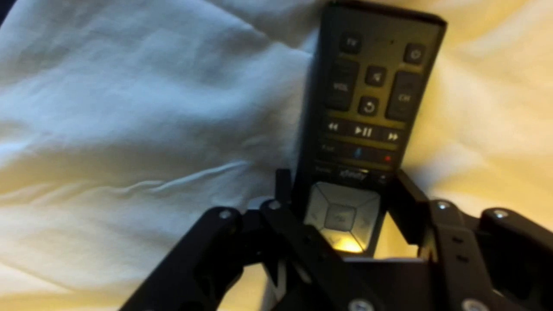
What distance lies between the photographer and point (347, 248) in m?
0.156

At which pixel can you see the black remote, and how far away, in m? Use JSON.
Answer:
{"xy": [363, 131], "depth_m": 0.143}

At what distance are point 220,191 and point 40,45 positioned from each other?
10.6 centimetres

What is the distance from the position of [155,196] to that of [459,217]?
0.138 metres

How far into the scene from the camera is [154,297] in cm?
7.9

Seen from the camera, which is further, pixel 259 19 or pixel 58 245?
pixel 58 245

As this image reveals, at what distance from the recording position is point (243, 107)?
15.3 cm

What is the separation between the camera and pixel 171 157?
15.8 cm

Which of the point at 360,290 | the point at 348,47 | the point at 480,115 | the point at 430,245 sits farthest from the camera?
the point at 480,115

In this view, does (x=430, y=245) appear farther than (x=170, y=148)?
No

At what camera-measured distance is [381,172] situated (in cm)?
14.8

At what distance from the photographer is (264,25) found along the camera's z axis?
5.69 inches

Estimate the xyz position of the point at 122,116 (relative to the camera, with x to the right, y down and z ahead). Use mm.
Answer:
(-75, -20, 153)

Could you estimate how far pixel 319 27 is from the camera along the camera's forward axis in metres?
0.145

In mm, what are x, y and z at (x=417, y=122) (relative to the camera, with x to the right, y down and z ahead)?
(68, -17, 156)

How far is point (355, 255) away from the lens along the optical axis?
15.7cm

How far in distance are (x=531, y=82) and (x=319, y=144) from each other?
10.8 centimetres
